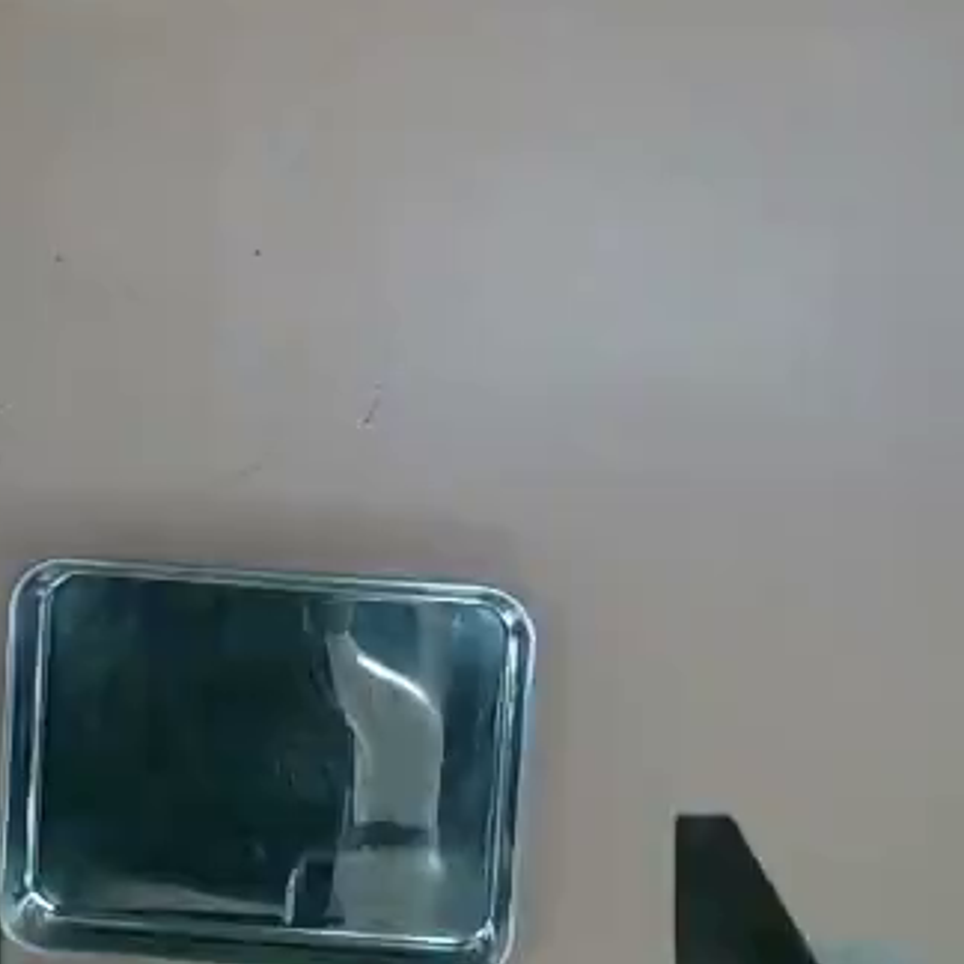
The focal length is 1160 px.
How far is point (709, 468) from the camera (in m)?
0.585
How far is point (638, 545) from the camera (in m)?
0.587
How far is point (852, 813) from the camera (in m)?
0.586
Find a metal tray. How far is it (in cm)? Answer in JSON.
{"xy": [263, 766], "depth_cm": 58.7}
